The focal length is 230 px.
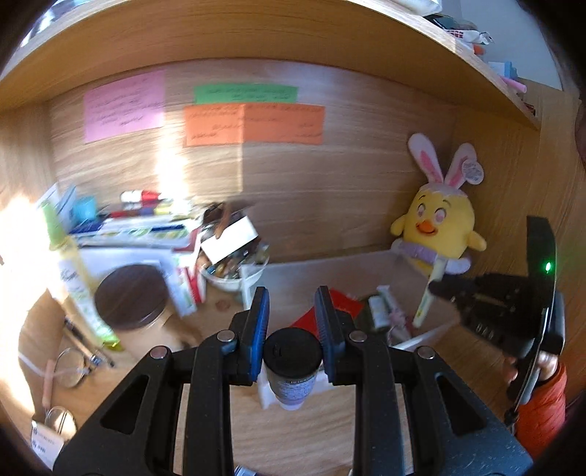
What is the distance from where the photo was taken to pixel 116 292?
17.3 cm

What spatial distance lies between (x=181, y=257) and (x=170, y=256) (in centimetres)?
3.6

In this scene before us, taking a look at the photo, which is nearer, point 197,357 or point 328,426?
point 197,357

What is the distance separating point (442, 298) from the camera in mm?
203

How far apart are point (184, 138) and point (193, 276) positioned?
0.198m

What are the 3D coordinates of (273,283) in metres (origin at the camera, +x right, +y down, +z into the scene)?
(-0.026, 0.066, 0.311)

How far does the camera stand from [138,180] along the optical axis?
0.928 ft

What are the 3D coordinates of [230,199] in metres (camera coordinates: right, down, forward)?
(-0.100, -0.059, 0.348)

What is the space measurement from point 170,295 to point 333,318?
0.591 feet

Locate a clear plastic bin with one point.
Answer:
[253,278]

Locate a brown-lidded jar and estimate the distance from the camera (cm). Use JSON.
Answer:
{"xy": [132, 297], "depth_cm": 17.3}

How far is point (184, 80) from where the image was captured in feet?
0.744

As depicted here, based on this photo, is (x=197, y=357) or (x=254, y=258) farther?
(x=254, y=258)

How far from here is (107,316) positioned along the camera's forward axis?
0.484 ft

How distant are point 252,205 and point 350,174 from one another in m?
0.180

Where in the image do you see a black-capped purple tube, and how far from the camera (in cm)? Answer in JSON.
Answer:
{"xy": [292, 366], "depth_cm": 8.0}

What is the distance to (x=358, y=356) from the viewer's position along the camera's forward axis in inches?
2.78

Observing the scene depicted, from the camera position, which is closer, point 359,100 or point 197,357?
point 197,357

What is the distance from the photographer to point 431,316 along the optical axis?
0.269 m

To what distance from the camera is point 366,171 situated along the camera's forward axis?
386mm
